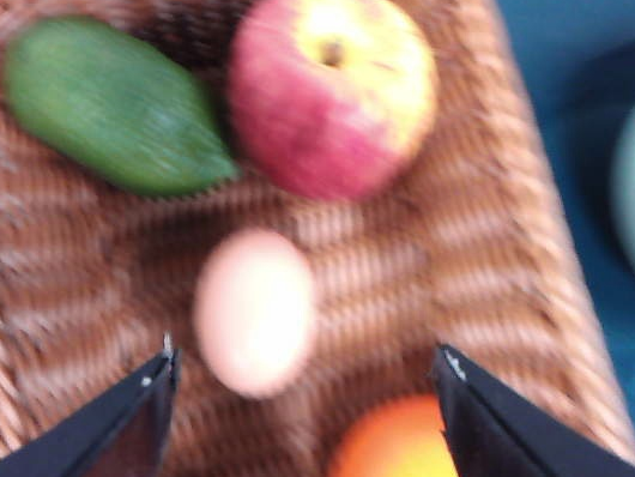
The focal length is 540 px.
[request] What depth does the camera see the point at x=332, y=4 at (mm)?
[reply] 180 mm
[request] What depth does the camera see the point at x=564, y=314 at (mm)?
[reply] 186 mm
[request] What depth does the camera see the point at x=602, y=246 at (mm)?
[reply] 255 mm
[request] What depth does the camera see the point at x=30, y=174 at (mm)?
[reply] 200 mm
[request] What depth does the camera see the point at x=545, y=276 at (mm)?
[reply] 187 mm
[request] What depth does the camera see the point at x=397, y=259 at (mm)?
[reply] 237 mm
